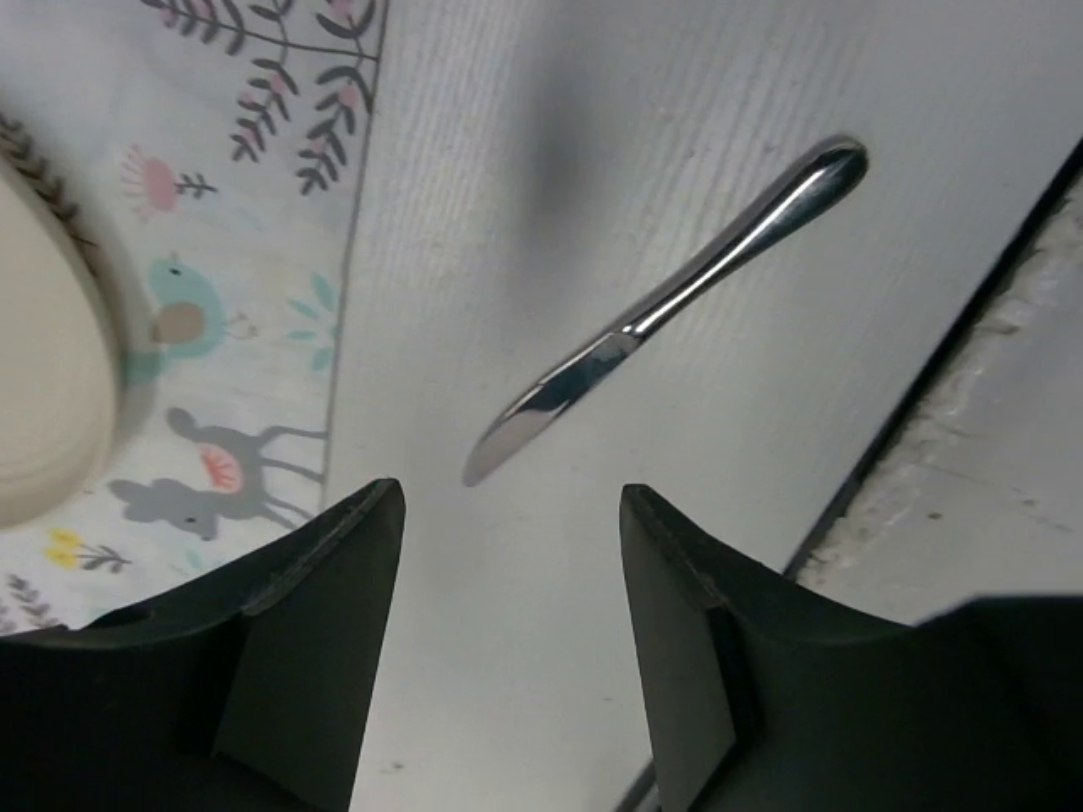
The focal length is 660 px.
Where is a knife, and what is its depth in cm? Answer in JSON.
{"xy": [833, 168], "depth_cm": 20.4}
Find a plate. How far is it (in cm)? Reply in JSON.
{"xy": [58, 345], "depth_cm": 24.7}
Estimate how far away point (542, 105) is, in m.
0.202
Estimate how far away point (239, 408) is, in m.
0.265
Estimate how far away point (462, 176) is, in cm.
21.4
